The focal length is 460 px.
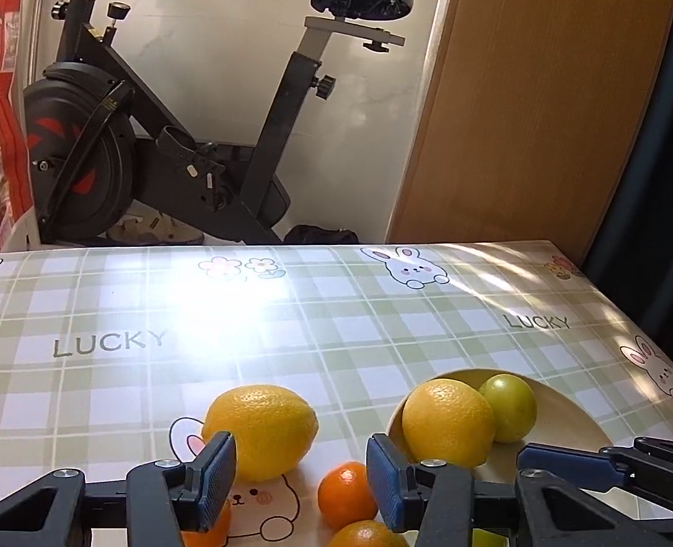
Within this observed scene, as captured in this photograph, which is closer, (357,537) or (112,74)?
(357,537)

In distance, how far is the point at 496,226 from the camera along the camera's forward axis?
663 millimetres

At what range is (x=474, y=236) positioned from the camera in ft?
2.223

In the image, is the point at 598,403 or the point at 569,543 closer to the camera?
the point at 569,543

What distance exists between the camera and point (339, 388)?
0.324 metres

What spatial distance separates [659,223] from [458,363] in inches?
16.64

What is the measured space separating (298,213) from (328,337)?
1.004m

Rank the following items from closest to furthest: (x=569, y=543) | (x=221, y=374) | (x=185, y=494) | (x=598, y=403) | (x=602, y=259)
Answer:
(x=569, y=543) < (x=185, y=494) < (x=221, y=374) < (x=598, y=403) < (x=602, y=259)

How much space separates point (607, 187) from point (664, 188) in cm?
9.3

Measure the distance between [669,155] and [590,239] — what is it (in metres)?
0.190

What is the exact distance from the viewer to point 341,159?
1295 millimetres

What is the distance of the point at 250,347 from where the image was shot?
340mm

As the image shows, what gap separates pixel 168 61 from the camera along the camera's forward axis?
3.818ft

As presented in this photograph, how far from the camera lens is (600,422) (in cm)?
33.9

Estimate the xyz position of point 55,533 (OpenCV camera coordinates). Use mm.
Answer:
(-46, 42, 57)

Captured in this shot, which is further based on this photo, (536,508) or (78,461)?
(78,461)

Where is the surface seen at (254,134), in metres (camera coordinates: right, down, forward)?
(-0.227, -0.403, 1.276)

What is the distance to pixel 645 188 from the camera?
55.2 cm

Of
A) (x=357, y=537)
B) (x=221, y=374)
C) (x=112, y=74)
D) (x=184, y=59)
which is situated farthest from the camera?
(x=184, y=59)

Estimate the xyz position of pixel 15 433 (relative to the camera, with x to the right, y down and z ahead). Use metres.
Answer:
(-0.201, 0.095, 0.227)

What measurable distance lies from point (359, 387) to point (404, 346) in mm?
67

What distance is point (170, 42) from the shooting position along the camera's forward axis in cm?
113.7

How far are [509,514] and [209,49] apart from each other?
1.324 meters
